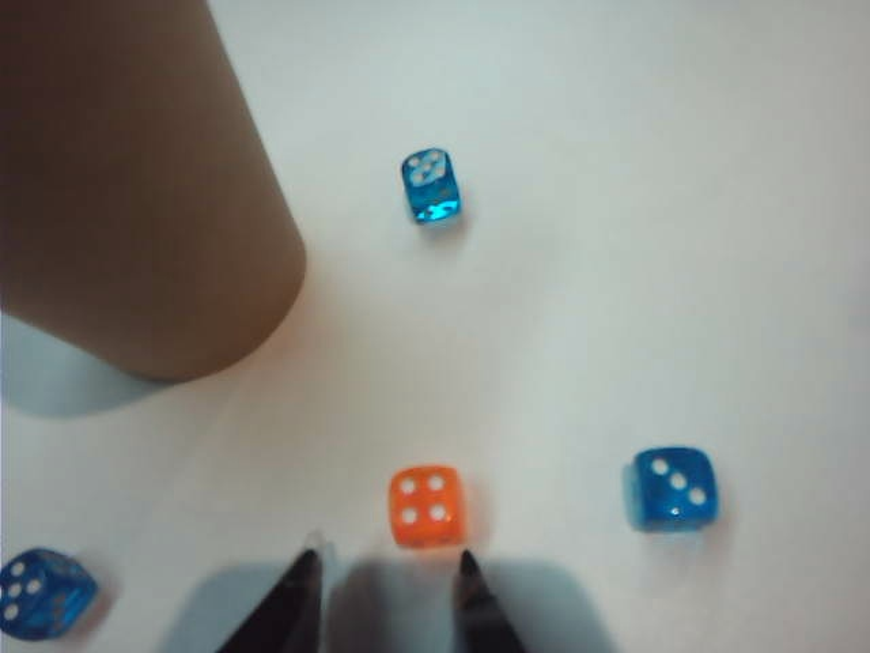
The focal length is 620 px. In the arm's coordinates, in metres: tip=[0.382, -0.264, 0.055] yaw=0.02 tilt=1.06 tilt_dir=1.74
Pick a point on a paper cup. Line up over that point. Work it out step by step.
Paper cup: at (129, 191)
Where the gripper would land: (414, 590)
Offset right in the picture ≈ -0.027 m
Offset up in the picture ≈ 0.046 m
Picture right, in the arm's axes = (cos(yaw), sin(yaw)) = (cos(0.02), sin(0.02)) = (1.000, 0.020)
Picture up, in the arm's axes = (-sin(yaw), cos(yaw)) = (-0.020, 1.000)
Move = offset right × picture right + offset up × picture up = -0.027 × (1.000, 0.020) + 0.046 × (-0.020, 1.000) = (-0.028, 0.045) m
New position = tip + move = (0.382, -0.264) + (-0.028, 0.045) = (0.354, -0.219) m
Length of the move = √((-0.028)² + 0.045²) = 0.053 m
Lined up already (within 0.02 m)? 0.053 ≥ 0.02, so no
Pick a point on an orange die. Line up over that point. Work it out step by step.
Orange die: at (428, 508)
Where the gripper would land: (414, 590)
Offset right in the picture ≈ 0.005 m
Offset up in the picture ≈ 0.011 m
Picture right, in the arm's axes = (cos(yaw), sin(yaw)) = (cos(0.02), sin(0.02)) = (1.000, 0.020)
Picture up, in the arm's axes = (-sin(yaw), cos(yaw)) = (-0.020, 1.000)
Move = offset right × picture right + offset up × picture up = 0.005 × (1.000, 0.020) + 0.011 × (-0.020, 1.000) = (0.005, 0.011) m
New position = tip + move = (0.382, -0.264) + (0.005, 0.011) = (0.387, -0.253) m
Length of the move = √(0.005² + 0.011²) = 0.012 m
Lined up already (within 0.02 m)? 0.012 < 0.02, so yes
